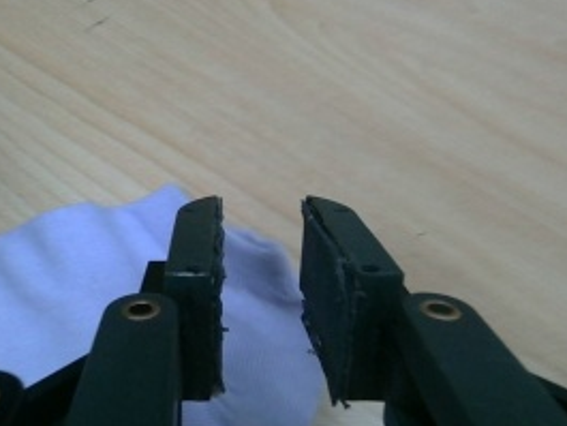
(1) Along the viewing direction, how far away is the surface at [5, 144]?
Solution: Approximately 178 millimetres.
(2) Along the viewing direction, how far away is the surface at [428, 82]?
Solution: Approximately 204 millimetres.
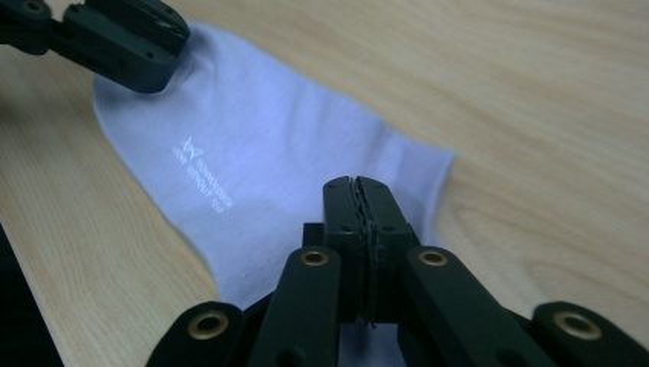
(3) Along the viewing direction, how far away is the surface at [625, 182]?
Solution: Approximately 115 millimetres.
(4) Along the viewing direction, how far away is the surface at [179, 173]?
Solution: Approximately 141 millimetres.
